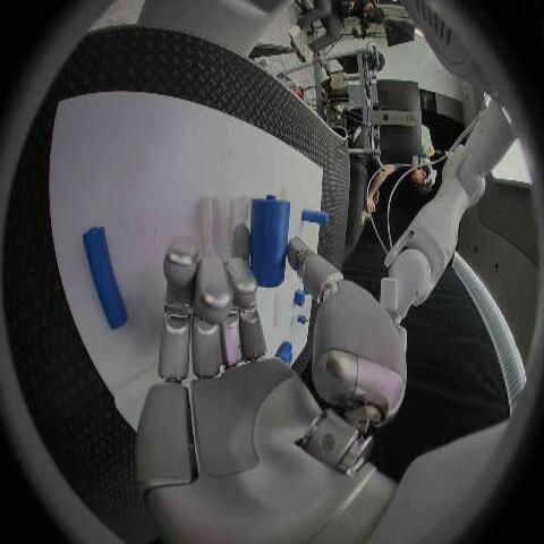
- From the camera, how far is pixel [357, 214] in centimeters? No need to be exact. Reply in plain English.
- Pixel [357, 214] sits 119 cm from the camera.
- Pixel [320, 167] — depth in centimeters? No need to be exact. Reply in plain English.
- From the viewpoint of this photo, pixel [320, 167] is 28 cm away.
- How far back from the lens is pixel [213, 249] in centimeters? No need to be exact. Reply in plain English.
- The distance between the camera and pixel [213, 249] comes out to 13 cm.
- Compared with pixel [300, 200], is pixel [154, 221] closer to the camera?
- yes
